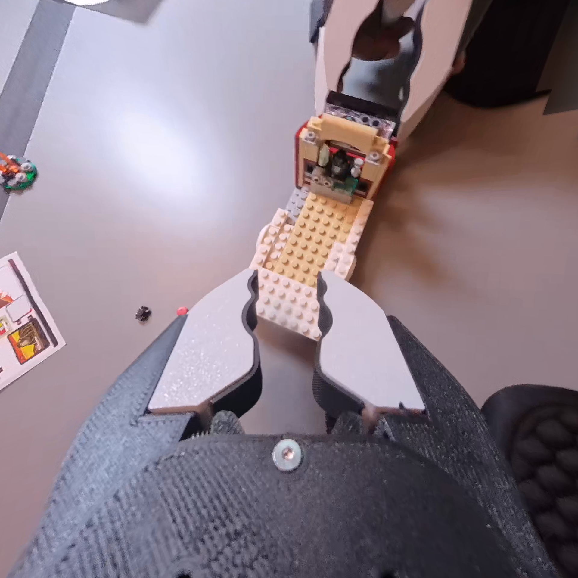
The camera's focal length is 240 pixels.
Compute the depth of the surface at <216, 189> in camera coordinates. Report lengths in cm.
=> Roughly 21.5 centimeters from the viewpoint.
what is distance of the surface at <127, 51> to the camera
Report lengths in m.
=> The camera is 0.261 meters from the surface at <127, 51>.
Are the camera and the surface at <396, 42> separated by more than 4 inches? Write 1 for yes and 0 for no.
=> 1
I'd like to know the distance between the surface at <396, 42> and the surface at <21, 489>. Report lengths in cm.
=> Close to 43.6 centimeters.
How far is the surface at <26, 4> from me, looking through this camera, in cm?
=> About 28.3 centimeters.
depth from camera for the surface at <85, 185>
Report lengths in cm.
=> The depth is 21.9 centimeters.
